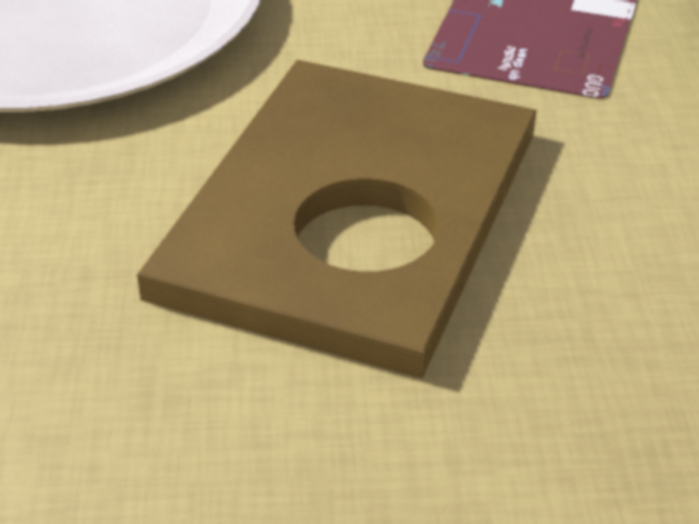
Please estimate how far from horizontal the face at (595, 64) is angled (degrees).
0 degrees.
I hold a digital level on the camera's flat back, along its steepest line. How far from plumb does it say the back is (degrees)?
42 degrees.
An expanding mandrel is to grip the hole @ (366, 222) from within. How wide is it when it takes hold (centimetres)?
3.5 cm.
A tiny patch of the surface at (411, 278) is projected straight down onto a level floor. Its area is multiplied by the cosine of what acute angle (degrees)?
0 degrees.
